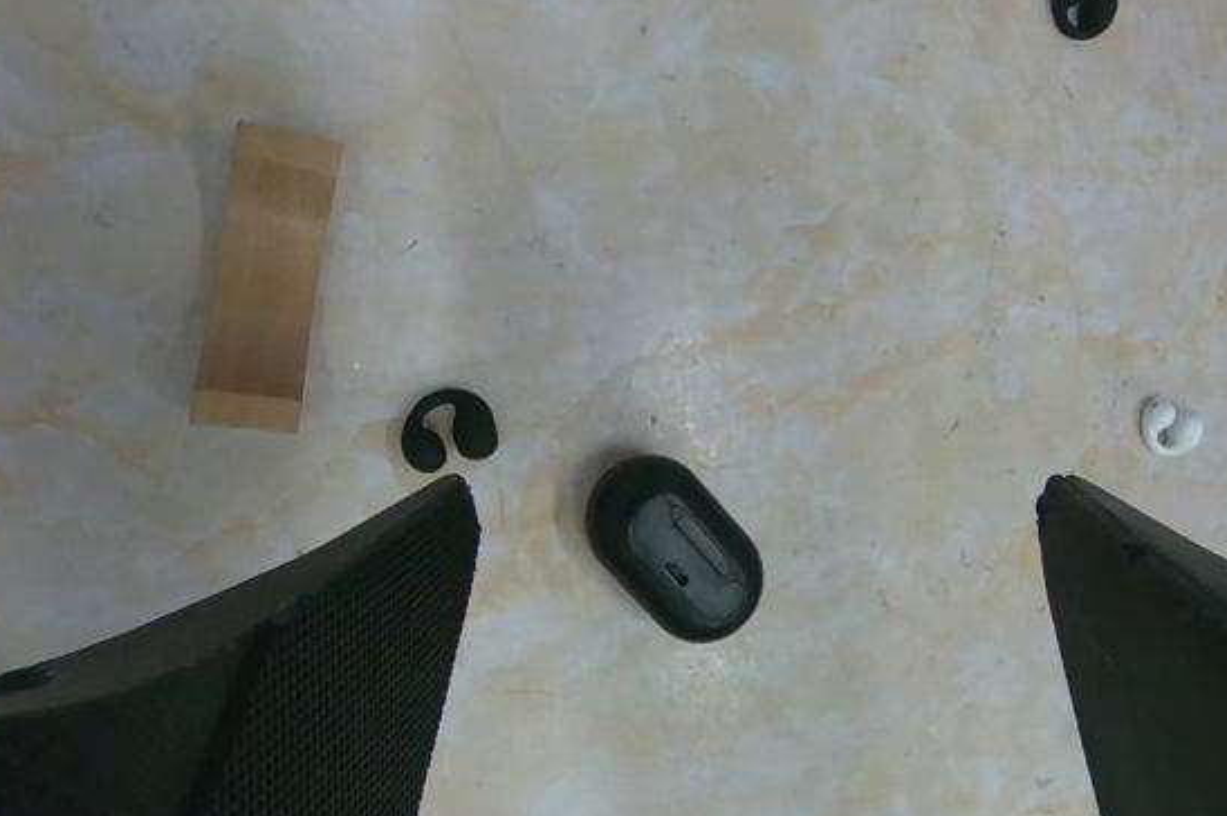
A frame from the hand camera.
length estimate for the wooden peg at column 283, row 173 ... 0.07 m
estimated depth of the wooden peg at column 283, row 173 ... 0.24 m
